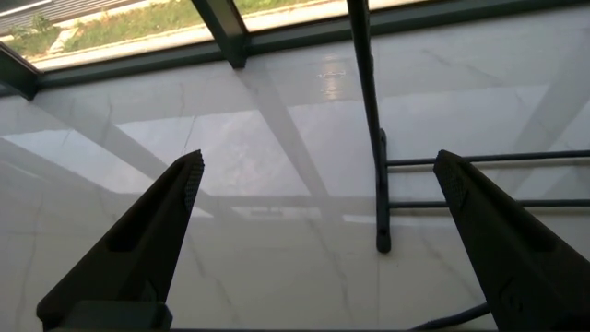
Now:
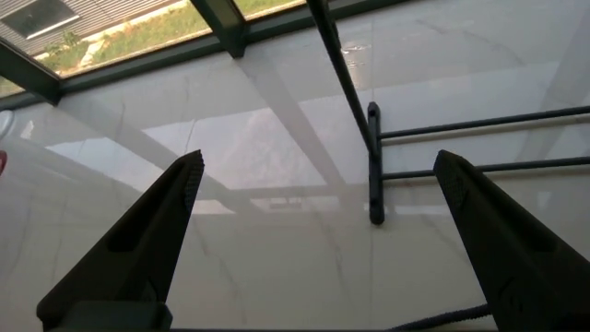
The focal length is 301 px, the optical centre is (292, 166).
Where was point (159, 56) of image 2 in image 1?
[153, 60]
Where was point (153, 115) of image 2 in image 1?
[146, 124]
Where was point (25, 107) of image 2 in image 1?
out of view
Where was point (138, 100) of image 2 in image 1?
[127, 105]
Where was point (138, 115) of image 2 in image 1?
[128, 123]
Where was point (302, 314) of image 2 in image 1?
out of view
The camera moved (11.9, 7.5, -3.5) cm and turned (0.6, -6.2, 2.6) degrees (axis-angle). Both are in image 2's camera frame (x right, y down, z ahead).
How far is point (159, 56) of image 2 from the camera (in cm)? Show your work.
In image 1: (153, 60)
Lens distortion: small
Corrected for the turn = (153, 60) rotated by (-0.6, 6.2, -2.6) degrees = (187, 73)
Disparity in x = 187 − 159 = 28 px
Pixels from centre = 187 − 292 = -105 px
Depth = (focal length × move right − pixels from centre × move ahead) / disparity = (301 × 11.9 − (-105) × (-3.5)) / 28 = (3581.9 − 367.5) / 28 = 3214.4 / 28 = 114.8 cm
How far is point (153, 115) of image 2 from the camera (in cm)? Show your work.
In image 1: (146, 124)
Lens distortion: small
Corrected for the turn = (146, 124) rotated by (-0.6, 6.2, -2.6) degrees = (183, 135)
Disparity in x = 183 − 153 = 30 px
Pixels from centre = 183 − 292 = -109 px
Depth = (focal length × move right − pixels from centre × move ahead) / disparity = (301 × 11.9 − (-109) × (-3.5)) / 30 = (3581.9 − 381.5) / 30 = 3200.4 / 30 = 106.7 cm
